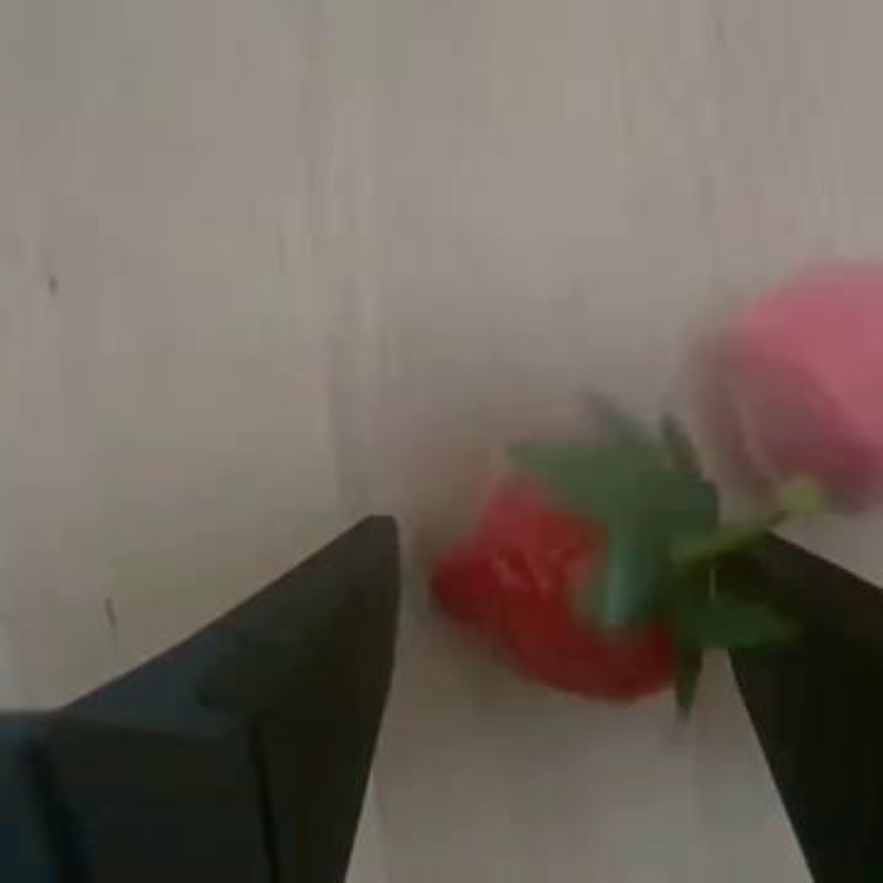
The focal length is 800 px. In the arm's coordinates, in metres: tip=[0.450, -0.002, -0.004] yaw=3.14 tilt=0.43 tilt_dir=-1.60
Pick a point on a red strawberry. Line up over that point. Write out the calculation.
Red strawberry: at (508, 577)
Spot straight below the gripper: (564, 575)
Error right in the picture ≈ -0.008 m
Error up in the picture ≈ 0.001 m
Picture right, in the arm's axes = (cos(yaw), sin(yaw)) = (cos(3.14), sin(3.14)) = (-1.000, 0.002)
Picture up, in the arm's axes = (-sin(yaw), cos(yaw)) = (-0.002, -1.000)
Move = error right · picture right + error up · picture up = -0.008 · (-1.000, 0.002) + 0.001 · (-0.002, -1.000) = (0.008, -0.001) m
Target = tip + move = (0.450, -0.002) + (0.008, -0.001) = (0.458, -0.003) m
Distance to move = √(0.008² + (-0.001)²) = 0.008 m
Lined up to begin with (within 0.02 m)? 0.008 < 0.02, so yes
